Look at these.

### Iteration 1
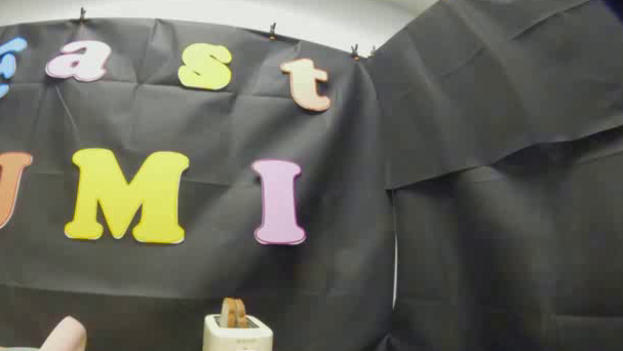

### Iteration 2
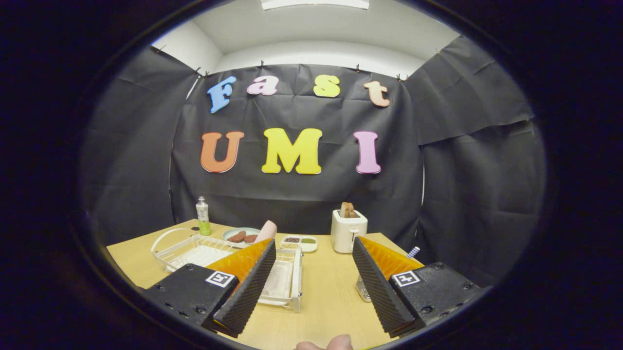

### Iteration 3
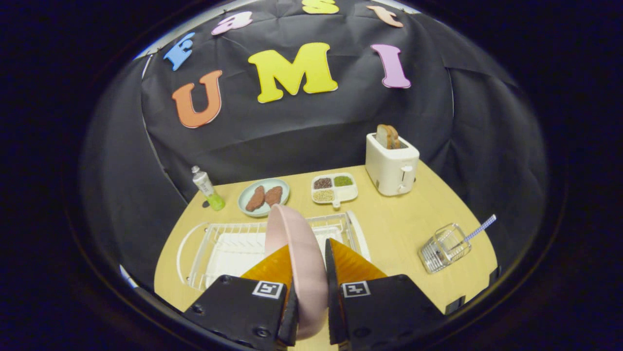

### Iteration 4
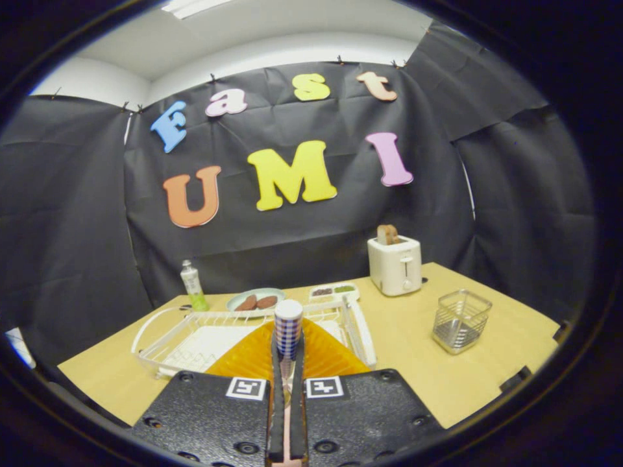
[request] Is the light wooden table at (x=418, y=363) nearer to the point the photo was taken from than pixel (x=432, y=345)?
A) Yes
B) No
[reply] A
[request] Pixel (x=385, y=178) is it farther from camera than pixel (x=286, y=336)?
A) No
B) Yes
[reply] B
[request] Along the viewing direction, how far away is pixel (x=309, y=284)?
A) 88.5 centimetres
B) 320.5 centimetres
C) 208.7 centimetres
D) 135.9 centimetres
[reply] A
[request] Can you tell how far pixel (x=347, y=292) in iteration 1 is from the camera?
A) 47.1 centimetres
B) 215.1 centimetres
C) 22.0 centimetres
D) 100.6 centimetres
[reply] D
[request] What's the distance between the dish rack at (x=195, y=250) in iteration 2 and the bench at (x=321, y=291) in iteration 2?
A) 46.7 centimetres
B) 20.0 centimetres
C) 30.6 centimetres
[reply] A
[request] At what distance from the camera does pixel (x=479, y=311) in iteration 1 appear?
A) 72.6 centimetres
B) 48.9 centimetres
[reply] A
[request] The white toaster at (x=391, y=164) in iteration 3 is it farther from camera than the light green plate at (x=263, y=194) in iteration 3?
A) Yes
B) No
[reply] B
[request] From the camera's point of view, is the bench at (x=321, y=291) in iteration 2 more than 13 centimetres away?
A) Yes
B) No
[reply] A
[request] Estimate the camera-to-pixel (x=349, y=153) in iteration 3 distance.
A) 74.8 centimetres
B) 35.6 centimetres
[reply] A
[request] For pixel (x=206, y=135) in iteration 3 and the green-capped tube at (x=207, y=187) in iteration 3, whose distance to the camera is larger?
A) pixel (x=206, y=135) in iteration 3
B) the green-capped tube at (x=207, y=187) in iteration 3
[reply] A
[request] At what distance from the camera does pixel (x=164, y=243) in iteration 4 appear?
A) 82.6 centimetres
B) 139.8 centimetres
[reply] A
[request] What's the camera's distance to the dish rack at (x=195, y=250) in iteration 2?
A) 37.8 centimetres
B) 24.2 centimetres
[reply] A
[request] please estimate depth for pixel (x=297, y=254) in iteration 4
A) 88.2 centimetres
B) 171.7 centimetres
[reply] A
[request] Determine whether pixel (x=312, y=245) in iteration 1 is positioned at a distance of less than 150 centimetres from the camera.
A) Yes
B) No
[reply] A
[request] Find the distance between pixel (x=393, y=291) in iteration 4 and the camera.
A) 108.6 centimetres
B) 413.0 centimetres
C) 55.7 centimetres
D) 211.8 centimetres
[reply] C
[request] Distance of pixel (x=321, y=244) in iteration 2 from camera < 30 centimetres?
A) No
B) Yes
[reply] A
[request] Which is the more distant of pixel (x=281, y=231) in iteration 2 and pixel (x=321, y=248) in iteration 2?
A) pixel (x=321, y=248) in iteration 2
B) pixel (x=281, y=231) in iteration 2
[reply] B
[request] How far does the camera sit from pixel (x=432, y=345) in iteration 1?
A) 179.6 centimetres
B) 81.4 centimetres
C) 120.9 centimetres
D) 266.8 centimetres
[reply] B
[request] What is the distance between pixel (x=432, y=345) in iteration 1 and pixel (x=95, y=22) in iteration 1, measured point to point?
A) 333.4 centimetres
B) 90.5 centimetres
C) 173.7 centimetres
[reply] C
